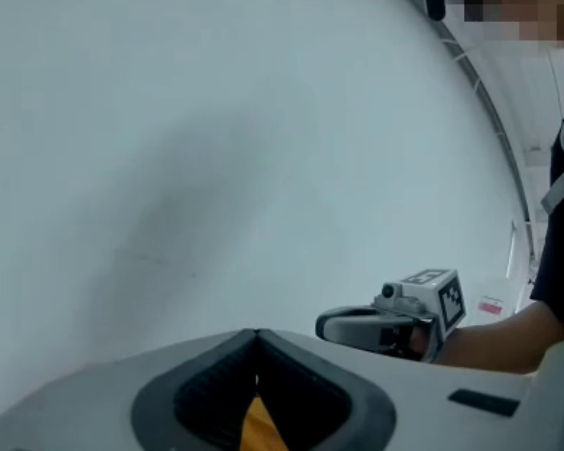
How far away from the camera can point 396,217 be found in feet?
2.598

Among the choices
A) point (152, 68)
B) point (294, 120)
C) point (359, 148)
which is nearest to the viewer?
point (152, 68)

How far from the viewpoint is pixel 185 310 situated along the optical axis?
0.455m

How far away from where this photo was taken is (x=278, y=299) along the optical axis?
0.566 meters

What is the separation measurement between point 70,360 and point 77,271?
233 millimetres

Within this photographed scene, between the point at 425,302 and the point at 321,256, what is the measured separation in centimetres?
39.3

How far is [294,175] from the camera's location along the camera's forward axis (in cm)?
58.1

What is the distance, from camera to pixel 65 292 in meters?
0.328

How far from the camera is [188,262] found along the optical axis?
458mm

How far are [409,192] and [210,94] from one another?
2.638 feet

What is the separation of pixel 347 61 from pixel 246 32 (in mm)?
379

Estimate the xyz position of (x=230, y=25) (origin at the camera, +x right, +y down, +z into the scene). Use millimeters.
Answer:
(-129, -572, 475)

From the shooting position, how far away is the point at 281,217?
56.5 centimetres

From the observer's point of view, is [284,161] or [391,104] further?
[391,104]

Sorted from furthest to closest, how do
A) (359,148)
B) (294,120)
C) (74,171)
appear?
(359,148), (294,120), (74,171)

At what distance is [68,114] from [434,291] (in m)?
0.726

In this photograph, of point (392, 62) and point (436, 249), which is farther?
point (436, 249)

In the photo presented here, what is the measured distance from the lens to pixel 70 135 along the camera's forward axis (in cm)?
31.9

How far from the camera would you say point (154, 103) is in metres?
0.405

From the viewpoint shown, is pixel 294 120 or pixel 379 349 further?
pixel 294 120

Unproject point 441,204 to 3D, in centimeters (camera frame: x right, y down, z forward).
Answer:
(78.9, -10.0, 96.6)

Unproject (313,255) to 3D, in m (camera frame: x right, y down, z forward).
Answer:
(0.089, 0.084, 0.615)

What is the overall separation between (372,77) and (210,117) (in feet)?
2.174
